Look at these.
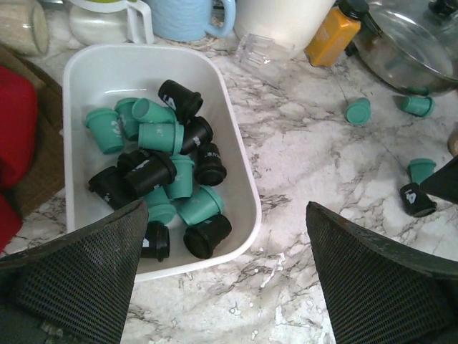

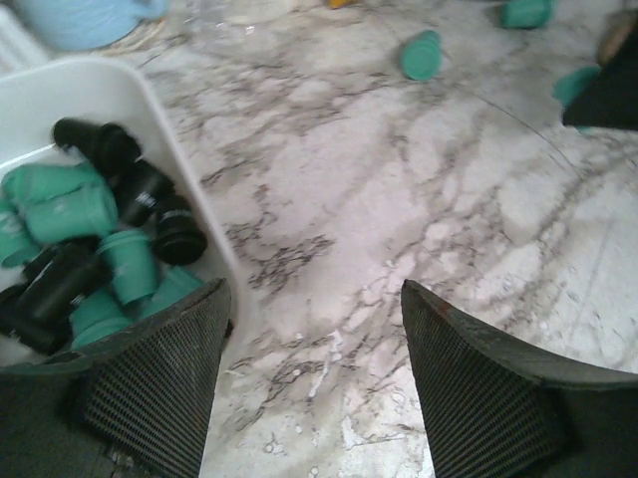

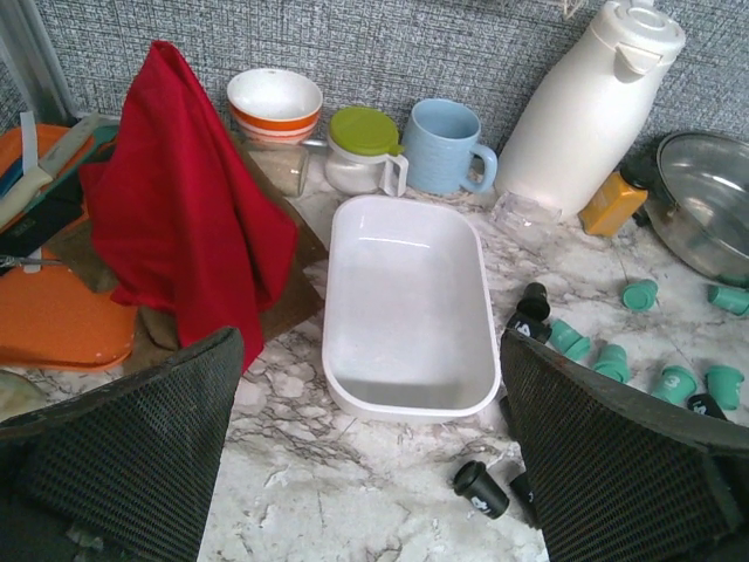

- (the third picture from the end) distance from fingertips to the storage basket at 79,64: 23 cm.
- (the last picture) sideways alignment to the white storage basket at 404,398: Right: 4 cm.
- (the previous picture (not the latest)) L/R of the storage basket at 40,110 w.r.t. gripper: Left.
